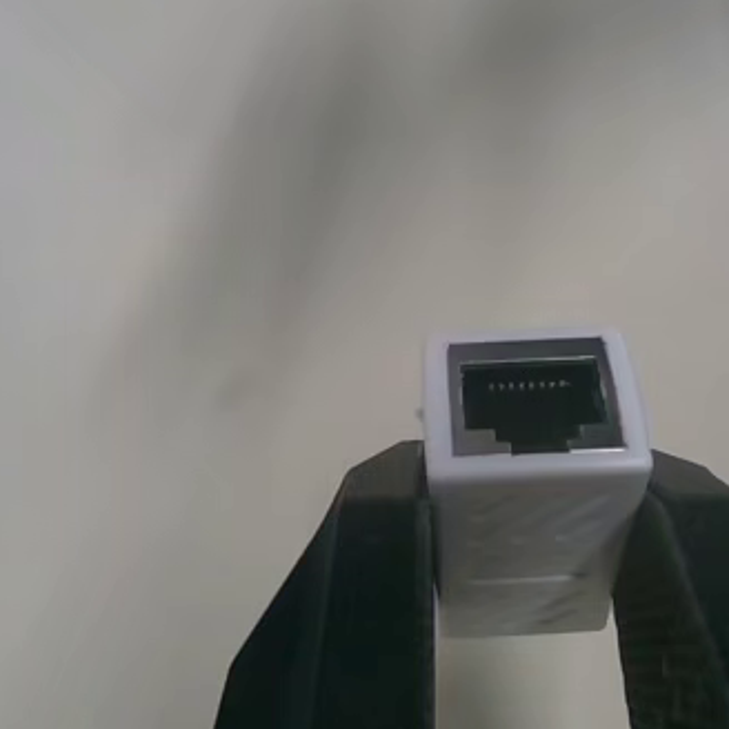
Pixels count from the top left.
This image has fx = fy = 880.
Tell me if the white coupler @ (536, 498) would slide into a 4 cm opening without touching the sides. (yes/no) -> yes
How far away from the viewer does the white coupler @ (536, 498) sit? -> It's 8.2 cm away.
